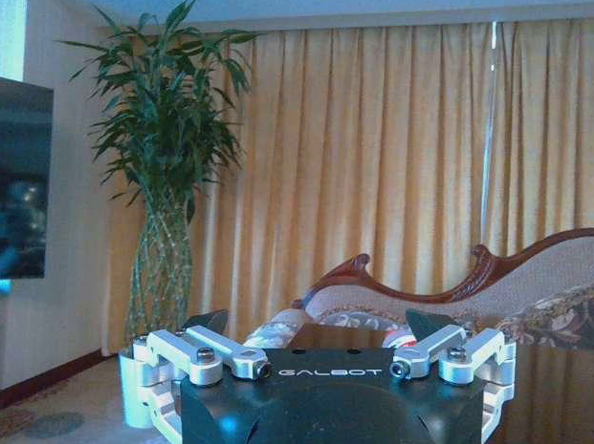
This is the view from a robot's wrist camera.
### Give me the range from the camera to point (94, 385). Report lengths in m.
Roughly 2.23 m.

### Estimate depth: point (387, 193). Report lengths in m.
Around 2.38 m.

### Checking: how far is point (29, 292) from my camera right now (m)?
Approximately 2.07 m.

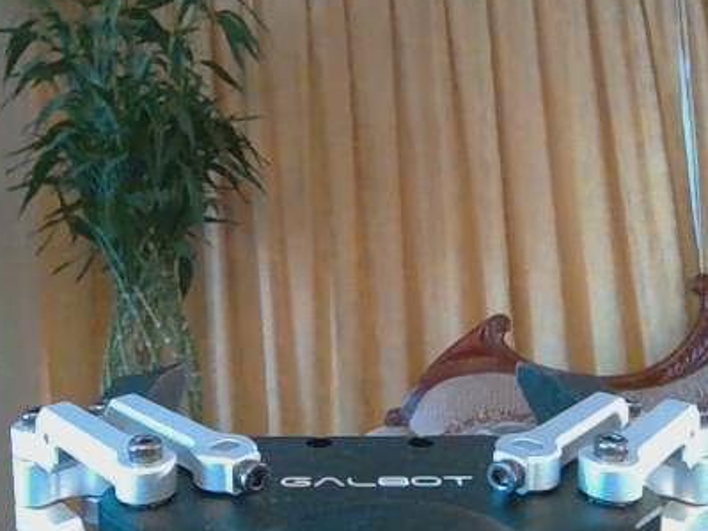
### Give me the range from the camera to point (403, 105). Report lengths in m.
Roughly 2.59 m.

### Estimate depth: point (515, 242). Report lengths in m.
Around 2.53 m.

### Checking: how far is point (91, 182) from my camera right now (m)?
Approximately 1.93 m.

